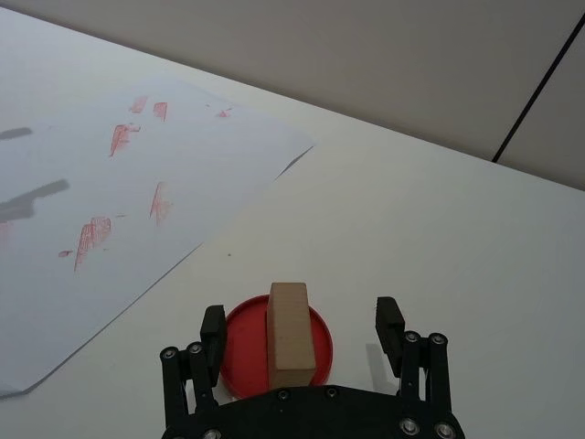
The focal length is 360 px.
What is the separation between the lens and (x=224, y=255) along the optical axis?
0.26m

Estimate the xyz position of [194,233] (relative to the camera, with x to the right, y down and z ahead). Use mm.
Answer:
(-74, 10, 265)

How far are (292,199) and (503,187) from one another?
0.21 m

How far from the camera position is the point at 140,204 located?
0.28 meters

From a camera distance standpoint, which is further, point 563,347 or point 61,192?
point 61,192

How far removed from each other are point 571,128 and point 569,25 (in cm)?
9.6

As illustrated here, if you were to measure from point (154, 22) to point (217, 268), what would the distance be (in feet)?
1.15

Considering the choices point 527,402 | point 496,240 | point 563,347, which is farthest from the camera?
point 496,240

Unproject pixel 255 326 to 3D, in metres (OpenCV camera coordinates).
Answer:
(-0.022, 0.061, 0.205)

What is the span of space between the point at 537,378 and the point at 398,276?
0.10 metres

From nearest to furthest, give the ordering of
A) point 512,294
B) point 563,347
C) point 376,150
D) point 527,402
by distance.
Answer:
point 527,402, point 563,347, point 512,294, point 376,150

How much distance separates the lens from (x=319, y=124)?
0.38m

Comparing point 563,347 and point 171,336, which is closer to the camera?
point 171,336

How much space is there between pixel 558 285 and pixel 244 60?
386 mm

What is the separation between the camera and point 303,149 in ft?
1.14

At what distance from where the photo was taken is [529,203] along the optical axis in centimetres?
33.6

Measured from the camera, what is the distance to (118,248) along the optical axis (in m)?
0.25

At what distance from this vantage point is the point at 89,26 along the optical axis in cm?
46.8

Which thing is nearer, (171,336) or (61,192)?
(171,336)

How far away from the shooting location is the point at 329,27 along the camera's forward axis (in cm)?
37.0

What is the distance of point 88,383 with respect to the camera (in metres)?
0.19

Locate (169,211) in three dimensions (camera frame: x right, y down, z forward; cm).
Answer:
(-9.6, -0.6, 27.6)

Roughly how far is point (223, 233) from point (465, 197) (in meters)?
0.22
